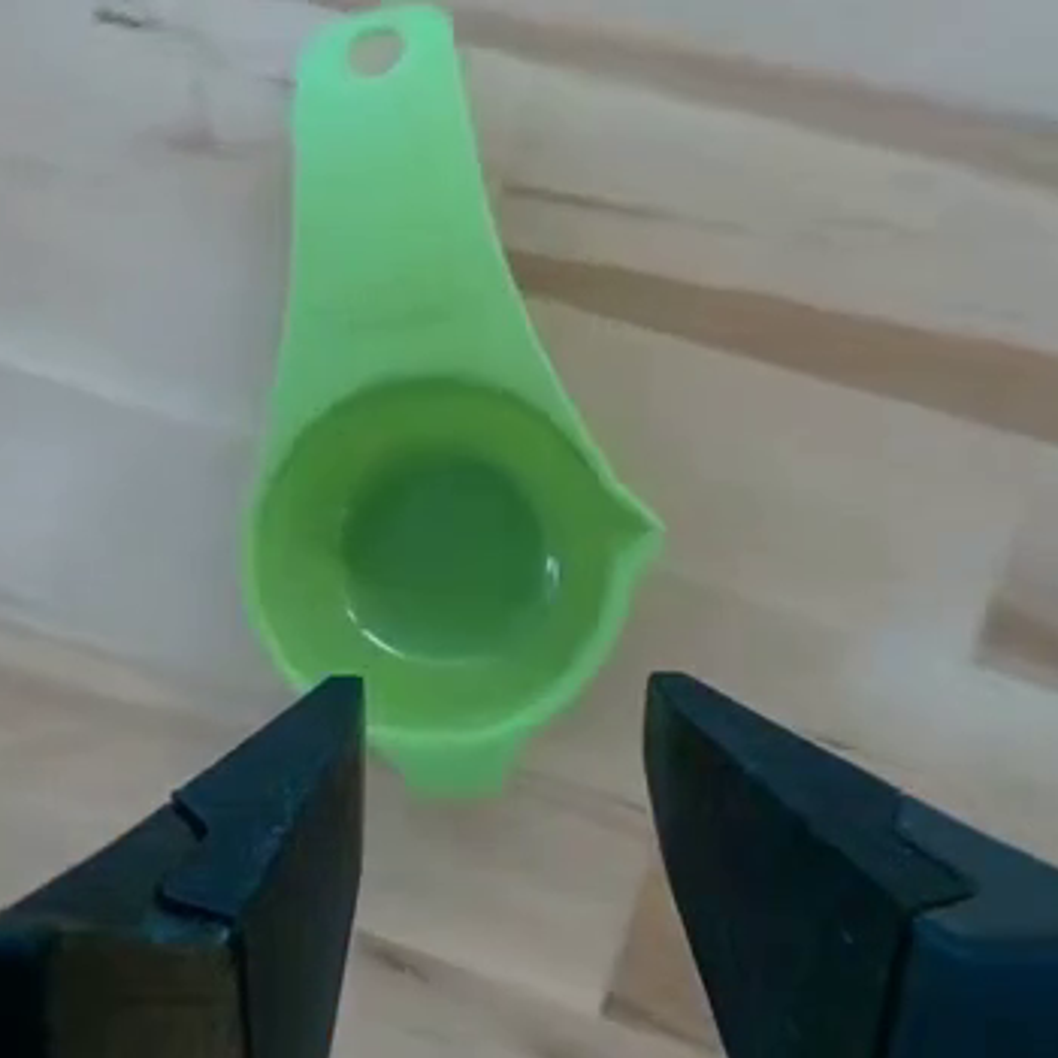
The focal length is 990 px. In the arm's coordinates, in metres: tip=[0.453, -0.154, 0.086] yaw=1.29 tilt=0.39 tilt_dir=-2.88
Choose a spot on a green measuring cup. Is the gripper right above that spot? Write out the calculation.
Green measuring cup: pixel (451, 560)
Spot straight below the gripper: (560, 646)
Error right in the picture: about -0.024 m
Error up in the picture: about 0.013 m
Picture right, in the arm's axes = (cos(yaw), sin(yaw)) = (cos(1.29), sin(1.29)) = (0.277, 0.961)
Picture up, in the arm's axes = (-sin(yaw), cos(yaw)) = (-0.961, 0.277)
Move = error right * picture right + error up * picture up = -0.024 * (0.277, 0.961) + 0.013 * (-0.961, 0.277) = (-0.019, -0.019) m
New position = tip + move = (0.453, -0.154) + (-0.019, -0.019) = (0.434, -0.173) m
Distance to move = sqrt((-0.019)^2 + (-0.019)^2) = 0.027 m
Lined up (within 0.02 m)? 0.027 >= 0.02, so no
